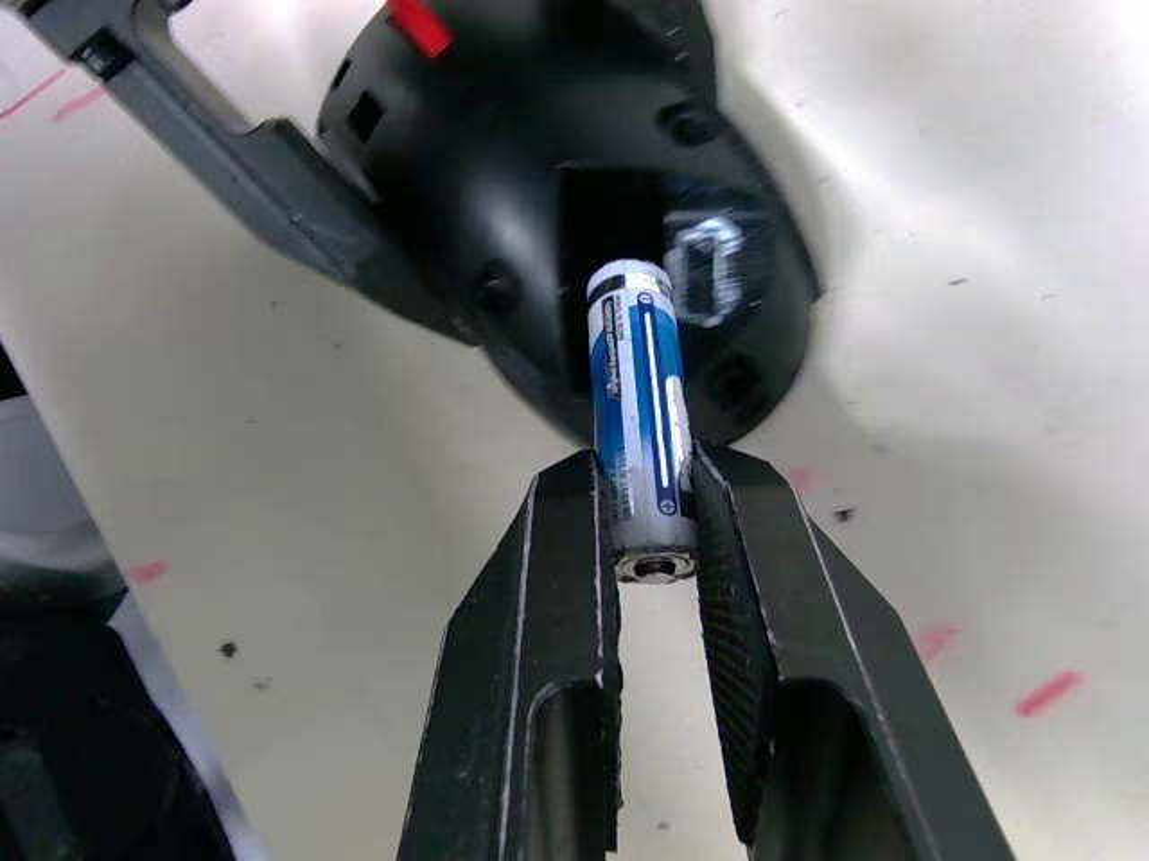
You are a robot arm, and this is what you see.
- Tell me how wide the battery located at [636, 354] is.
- about 12mm
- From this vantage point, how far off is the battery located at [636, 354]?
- about 99mm
